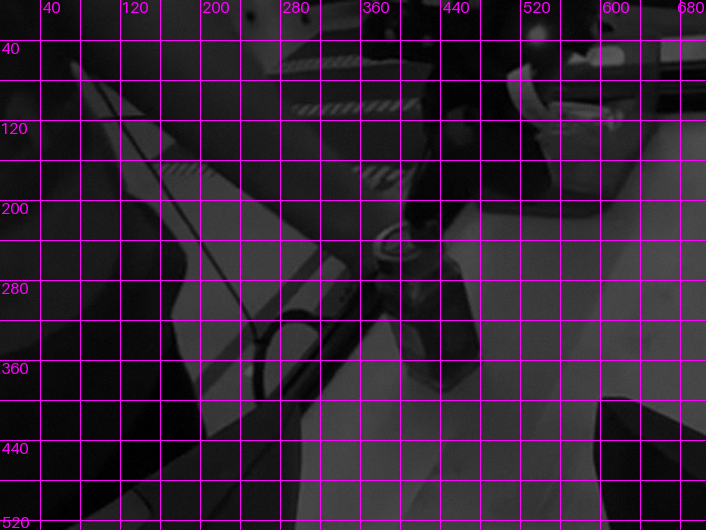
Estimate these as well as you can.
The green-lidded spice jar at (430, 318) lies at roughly 18.8in from the camera.
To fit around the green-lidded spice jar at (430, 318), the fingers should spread 2.2in.
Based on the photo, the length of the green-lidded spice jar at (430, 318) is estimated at 4.6in.
